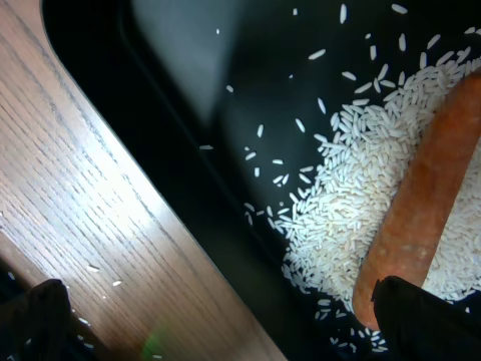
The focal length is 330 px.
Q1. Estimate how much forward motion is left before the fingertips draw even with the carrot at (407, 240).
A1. 4.9cm.

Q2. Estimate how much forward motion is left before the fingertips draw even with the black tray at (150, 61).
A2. 8.5cm.

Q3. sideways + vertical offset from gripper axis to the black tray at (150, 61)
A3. 3.0cm to the left, 5.6cm up.

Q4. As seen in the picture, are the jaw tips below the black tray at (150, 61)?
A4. Yes.

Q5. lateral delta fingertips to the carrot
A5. 8.6cm to the right.

